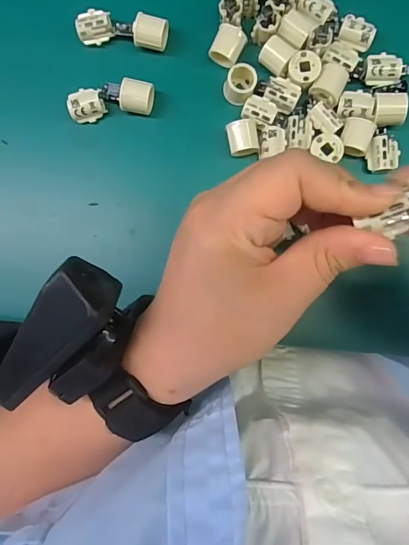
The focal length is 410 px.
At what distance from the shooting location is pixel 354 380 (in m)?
0.26

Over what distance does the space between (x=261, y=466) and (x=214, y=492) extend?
0.03 metres

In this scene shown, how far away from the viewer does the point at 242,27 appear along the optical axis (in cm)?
26.3

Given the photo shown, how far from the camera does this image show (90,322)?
165mm

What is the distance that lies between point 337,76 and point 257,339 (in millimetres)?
186

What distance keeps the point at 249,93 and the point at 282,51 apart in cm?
3.1

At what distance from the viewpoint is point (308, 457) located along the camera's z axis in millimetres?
166

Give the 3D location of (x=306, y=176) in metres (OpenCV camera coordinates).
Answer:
(0.036, -0.034, 0.146)

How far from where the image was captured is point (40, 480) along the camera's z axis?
8.29 inches

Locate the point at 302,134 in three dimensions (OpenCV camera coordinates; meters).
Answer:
(0.063, -0.088, 0.261)

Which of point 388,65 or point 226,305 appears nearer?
point 226,305

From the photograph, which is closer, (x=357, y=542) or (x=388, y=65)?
(x=357, y=542)

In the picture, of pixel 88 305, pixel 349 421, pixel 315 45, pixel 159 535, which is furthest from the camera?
pixel 315 45

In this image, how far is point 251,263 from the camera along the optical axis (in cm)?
15.6

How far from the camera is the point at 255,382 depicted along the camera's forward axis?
10.43 inches

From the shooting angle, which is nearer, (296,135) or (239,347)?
(239,347)

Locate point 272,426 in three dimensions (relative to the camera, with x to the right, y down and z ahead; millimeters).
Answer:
(31, 69, 187)

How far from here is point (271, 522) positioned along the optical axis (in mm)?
148

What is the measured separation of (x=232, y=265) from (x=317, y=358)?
16.3 centimetres

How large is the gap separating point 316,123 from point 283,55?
4.7cm

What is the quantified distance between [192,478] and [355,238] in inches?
4.36

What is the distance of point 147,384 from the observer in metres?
0.18

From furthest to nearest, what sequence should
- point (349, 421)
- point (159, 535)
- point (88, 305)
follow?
1. point (349, 421)
2. point (88, 305)
3. point (159, 535)
